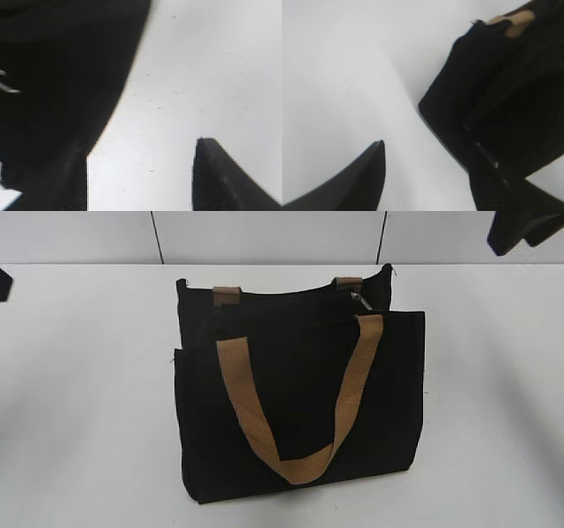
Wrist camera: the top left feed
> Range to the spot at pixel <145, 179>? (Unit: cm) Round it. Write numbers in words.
thirty-six centimetres
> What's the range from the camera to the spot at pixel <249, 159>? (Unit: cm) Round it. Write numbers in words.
thirty-five centimetres
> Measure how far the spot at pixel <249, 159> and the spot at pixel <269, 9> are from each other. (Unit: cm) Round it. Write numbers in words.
twelve centimetres
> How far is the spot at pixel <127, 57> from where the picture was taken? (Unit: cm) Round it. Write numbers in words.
thirty-three centimetres
